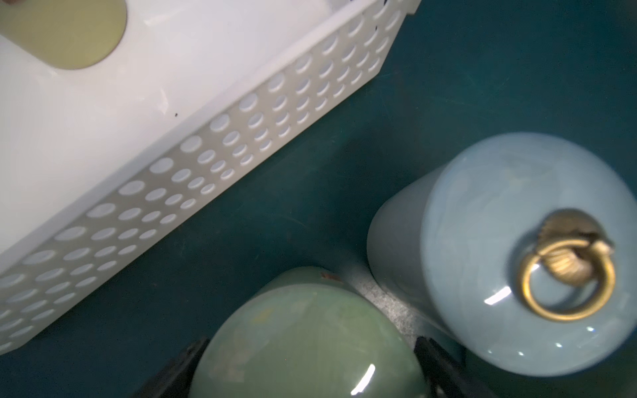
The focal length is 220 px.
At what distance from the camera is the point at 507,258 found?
69 millimetres

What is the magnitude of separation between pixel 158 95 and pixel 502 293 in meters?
0.222

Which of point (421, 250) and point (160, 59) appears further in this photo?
point (160, 59)

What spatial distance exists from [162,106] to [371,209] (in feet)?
0.549

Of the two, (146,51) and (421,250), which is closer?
(421,250)

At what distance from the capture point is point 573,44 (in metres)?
0.174

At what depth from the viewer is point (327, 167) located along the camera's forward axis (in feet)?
0.532

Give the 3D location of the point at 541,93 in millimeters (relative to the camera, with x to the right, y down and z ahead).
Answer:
(173, -88, 170)

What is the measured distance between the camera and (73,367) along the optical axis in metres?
0.147

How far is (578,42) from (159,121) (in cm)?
32.4

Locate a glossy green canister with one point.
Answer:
(303, 327)

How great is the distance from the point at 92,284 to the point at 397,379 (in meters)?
0.166

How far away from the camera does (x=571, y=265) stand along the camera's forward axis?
65mm

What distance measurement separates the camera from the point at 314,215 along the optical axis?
0.159 metres

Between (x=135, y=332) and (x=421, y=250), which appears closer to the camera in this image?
(x=421, y=250)

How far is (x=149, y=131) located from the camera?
160 mm

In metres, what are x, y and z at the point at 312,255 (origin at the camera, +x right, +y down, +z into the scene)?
(-0.001, 0.026, 0.157)

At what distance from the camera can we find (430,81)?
0.169 metres
